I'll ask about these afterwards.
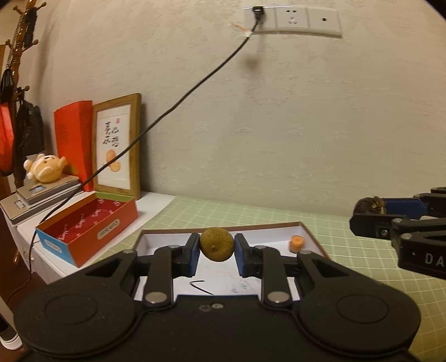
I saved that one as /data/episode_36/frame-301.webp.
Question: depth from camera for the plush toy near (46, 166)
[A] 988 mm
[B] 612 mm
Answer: [B]

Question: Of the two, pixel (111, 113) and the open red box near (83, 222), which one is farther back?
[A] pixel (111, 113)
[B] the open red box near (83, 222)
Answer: [A]

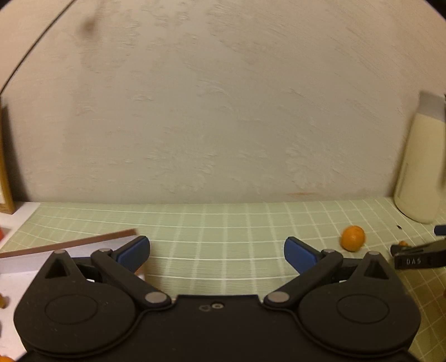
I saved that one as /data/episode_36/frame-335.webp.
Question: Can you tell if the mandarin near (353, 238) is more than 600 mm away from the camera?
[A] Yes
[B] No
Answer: [B]

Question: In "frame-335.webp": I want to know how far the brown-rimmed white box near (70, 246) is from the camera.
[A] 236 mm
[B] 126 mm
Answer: [A]

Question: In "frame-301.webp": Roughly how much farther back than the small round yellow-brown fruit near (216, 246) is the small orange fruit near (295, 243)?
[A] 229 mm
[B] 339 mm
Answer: [A]

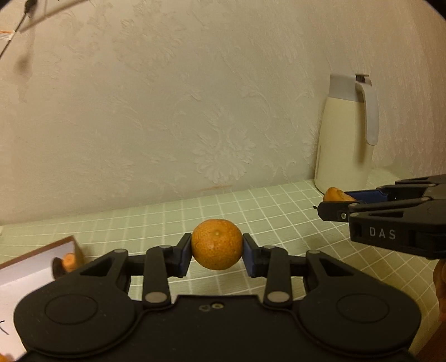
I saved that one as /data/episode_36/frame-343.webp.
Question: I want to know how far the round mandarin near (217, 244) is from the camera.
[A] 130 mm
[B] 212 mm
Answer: [A]

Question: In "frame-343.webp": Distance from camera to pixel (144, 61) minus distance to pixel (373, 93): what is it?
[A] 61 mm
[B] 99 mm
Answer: [A]

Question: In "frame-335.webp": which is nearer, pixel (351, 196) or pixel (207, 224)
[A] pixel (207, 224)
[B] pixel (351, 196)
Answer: [A]

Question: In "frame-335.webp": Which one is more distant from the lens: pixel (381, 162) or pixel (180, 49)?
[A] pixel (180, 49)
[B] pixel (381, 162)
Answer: [B]

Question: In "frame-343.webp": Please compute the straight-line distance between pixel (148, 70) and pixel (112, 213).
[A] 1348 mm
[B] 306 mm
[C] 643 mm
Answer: [B]

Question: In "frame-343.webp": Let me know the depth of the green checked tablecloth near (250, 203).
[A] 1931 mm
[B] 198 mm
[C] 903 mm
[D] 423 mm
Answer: [D]

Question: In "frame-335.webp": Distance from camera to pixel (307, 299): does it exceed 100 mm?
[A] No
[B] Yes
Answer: [A]

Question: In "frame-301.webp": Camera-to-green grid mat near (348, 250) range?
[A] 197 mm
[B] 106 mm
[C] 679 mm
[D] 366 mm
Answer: [D]

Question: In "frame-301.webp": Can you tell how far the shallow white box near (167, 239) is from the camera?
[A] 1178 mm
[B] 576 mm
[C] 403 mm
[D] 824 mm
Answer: [C]

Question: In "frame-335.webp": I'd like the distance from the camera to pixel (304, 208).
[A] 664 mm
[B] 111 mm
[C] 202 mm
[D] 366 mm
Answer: [D]

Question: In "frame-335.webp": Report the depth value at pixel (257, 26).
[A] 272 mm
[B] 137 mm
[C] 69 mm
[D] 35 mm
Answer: [A]

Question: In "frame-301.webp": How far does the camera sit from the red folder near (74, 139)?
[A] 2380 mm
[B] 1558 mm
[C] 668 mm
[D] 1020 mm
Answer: [C]

